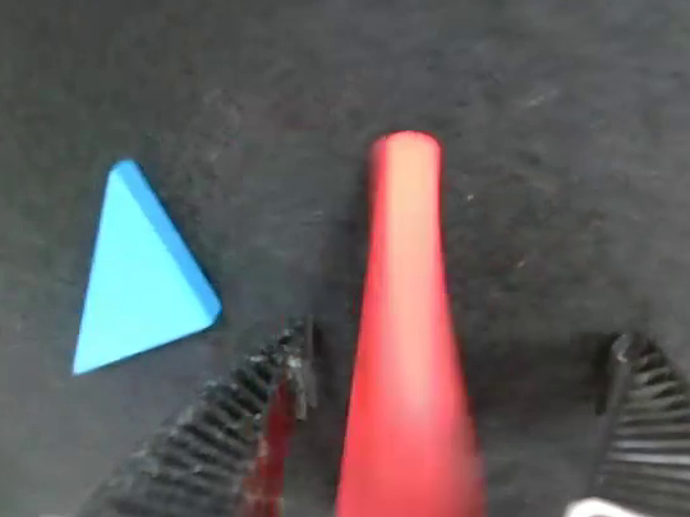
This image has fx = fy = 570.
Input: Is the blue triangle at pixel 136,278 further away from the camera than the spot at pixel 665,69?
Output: yes
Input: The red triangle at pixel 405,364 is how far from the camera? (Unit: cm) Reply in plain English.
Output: The red triangle at pixel 405,364 lies at roughly 10.7 cm from the camera.
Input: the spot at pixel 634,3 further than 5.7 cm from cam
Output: yes
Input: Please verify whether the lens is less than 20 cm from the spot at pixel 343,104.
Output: yes
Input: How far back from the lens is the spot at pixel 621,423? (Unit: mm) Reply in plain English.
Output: From where the picture was taken, the spot at pixel 621,423 is about 89 mm away.
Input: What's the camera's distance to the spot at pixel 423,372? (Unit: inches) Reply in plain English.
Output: The range from the camera to the spot at pixel 423,372 is 4.2 in.
